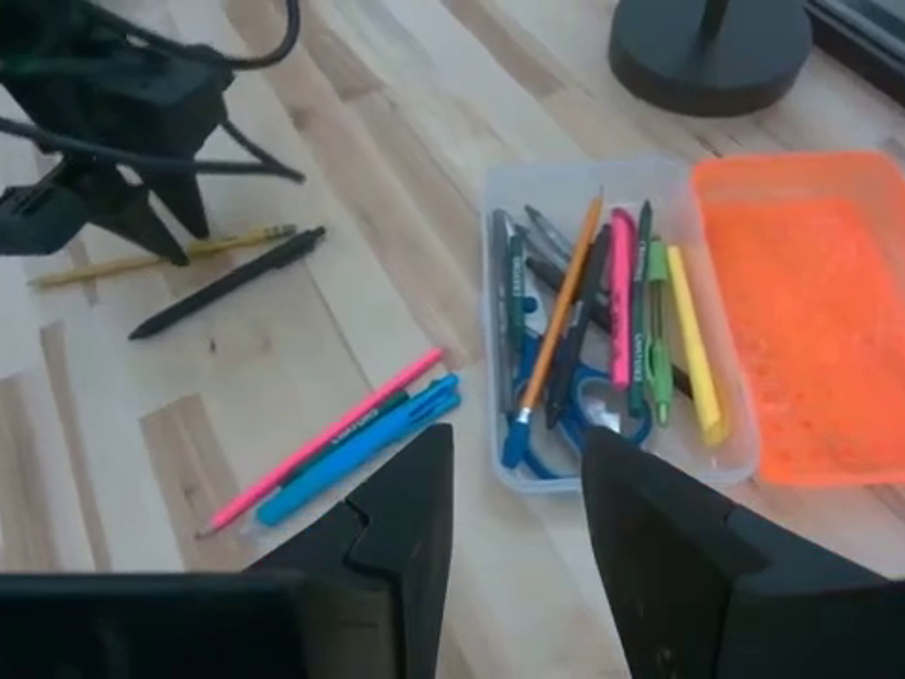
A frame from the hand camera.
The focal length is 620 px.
Decreasing the gripper's distance from the blue pen at (368, 446) requires a lateral move to the left.
Direction to move the gripper sideways, toward the pink pen at (327, 438): left.
